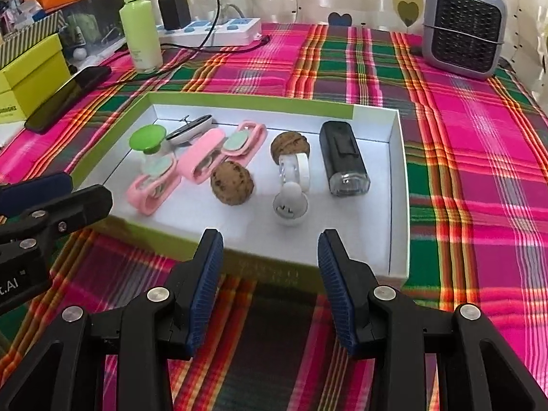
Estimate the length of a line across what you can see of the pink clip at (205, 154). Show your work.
Physical size ≈ 4.5 cm
Opposite edges: (184, 177), (224, 135)
Apparent size = √((224 − 184)² + (177 − 135)²) = 58 px
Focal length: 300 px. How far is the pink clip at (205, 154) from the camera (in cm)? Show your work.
Distance = focal length × physical size ÷ apparent size = 300 × 4.5 ÷ 58 = 23.3 cm
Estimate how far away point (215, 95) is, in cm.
25.9
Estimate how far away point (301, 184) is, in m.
0.191
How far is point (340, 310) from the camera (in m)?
0.076
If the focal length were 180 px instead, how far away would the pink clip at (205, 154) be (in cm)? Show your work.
Distance = focal length × physical size ÷ apparent size = 180 × 4.5 ÷ 58 = 14.0 cm
